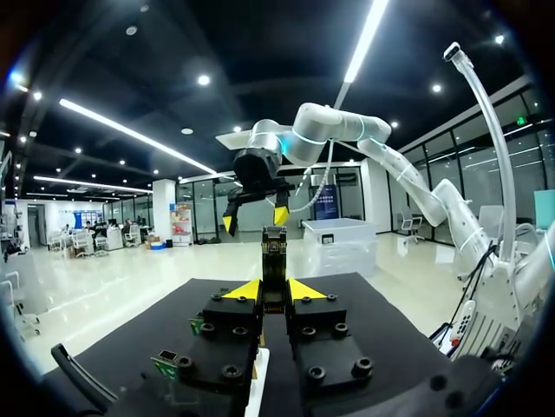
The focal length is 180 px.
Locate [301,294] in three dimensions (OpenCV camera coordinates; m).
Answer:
(0.012, 0.044, 0.089)

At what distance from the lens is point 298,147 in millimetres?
462

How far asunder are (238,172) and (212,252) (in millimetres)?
4741

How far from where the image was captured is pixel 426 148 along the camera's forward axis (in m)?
3.150

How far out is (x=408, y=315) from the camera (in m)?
1.177

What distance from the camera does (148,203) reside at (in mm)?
5267

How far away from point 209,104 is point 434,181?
479.0cm

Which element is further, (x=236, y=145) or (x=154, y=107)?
(x=236, y=145)

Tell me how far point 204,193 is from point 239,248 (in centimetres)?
221.6

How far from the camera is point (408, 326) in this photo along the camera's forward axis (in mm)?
261

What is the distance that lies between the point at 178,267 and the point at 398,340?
12.938 feet

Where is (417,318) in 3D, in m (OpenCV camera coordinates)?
(1.249, 0.967, 1.079)

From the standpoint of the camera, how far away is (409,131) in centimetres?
310.5

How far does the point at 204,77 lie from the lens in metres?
1.687

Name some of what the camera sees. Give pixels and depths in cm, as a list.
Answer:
- slim dark optical module [275, 254]: 10.7 cm

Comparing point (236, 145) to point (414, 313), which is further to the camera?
point (236, 145)

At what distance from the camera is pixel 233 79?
1.844 meters

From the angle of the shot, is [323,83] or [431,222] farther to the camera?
[323,83]
